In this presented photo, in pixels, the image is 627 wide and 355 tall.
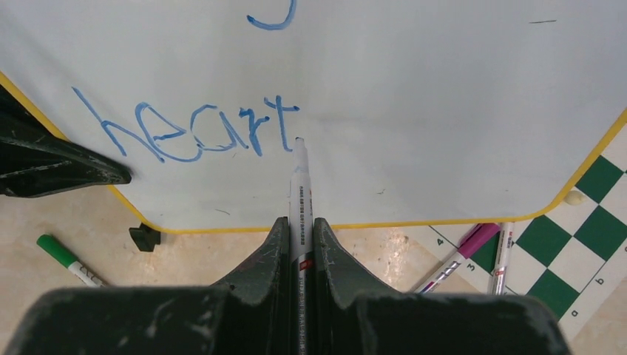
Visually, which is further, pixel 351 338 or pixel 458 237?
pixel 458 237

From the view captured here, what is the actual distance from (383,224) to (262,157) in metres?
0.126

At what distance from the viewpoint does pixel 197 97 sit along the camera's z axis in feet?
0.588

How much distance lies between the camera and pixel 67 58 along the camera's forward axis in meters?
0.163

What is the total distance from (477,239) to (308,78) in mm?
218

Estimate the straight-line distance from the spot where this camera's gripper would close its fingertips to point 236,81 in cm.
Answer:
8.5

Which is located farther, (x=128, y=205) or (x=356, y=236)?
(x=356, y=236)

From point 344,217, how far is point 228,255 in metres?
0.123

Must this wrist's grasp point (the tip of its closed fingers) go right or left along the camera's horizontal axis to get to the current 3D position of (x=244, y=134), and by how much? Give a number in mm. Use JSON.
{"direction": "left", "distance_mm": 40}

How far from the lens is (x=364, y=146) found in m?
0.206

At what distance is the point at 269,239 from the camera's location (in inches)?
4.20

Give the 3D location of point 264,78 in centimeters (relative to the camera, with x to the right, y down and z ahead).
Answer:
(-2.6, -5.4, 16.9)

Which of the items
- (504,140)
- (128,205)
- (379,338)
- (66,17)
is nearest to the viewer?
(379,338)

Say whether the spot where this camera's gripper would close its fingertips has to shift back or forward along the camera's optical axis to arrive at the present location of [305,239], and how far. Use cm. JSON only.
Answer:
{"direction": "back", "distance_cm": 4.3}

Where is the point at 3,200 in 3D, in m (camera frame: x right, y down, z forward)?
(-0.320, 0.021, 0.326)

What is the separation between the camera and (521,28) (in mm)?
144

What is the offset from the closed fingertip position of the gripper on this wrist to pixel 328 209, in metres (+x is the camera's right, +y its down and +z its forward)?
(0.016, 0.004, 0.115)

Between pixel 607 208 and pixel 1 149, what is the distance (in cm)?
47.1

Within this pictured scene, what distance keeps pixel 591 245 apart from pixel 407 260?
0.166 metres

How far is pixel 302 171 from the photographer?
15.6 cm

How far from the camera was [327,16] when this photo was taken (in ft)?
0.470

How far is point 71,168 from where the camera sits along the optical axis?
21.5cm

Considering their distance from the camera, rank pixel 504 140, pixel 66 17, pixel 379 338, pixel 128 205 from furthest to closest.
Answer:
pixel 128 205 > pixel 504 140 > pixel 66 17 > pixel 379 338

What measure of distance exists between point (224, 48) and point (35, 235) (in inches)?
12.51

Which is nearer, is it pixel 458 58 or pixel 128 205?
pixel 458 58

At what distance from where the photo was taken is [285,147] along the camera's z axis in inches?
8.22

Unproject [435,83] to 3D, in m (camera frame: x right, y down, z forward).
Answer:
(0.064, -0.051, 0.168)
